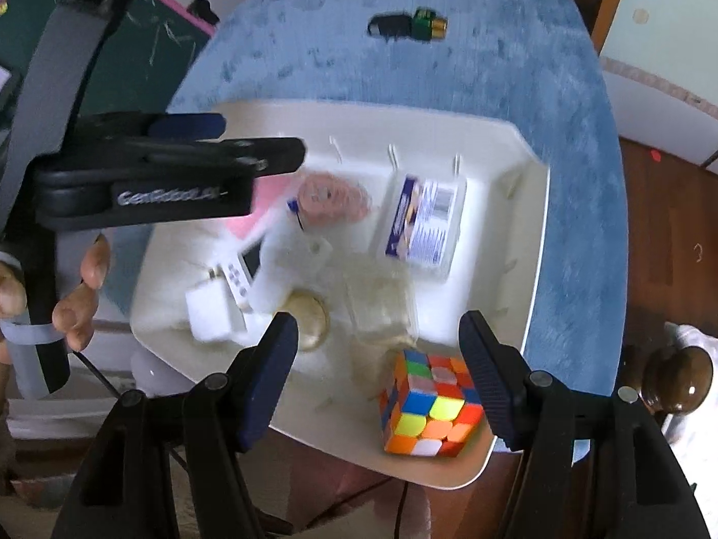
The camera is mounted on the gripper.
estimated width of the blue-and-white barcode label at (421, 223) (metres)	0.04
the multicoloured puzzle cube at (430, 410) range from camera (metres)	0.16
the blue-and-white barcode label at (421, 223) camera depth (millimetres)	242
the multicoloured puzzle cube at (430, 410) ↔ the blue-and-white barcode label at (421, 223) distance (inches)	5
